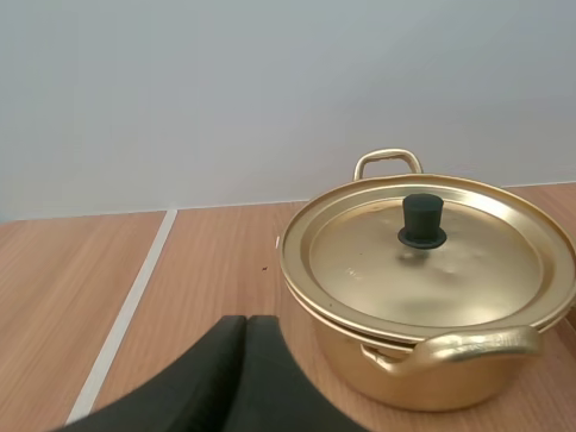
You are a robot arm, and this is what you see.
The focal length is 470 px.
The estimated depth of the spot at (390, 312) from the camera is 229 mm.
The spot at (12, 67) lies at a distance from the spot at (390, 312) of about 399 mm.
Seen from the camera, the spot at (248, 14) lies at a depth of 392 mm.
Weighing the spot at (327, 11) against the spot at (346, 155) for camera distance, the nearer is the spot at (327, 11).
